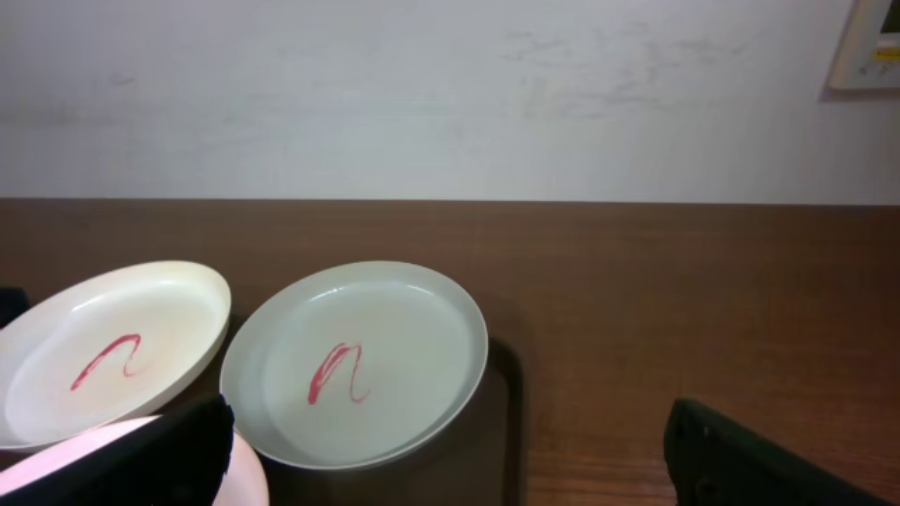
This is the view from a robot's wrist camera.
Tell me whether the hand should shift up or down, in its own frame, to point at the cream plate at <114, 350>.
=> down
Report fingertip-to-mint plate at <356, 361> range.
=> 27.8 cm
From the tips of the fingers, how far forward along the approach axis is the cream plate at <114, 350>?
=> 23.8 cm
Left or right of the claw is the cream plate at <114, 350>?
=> left
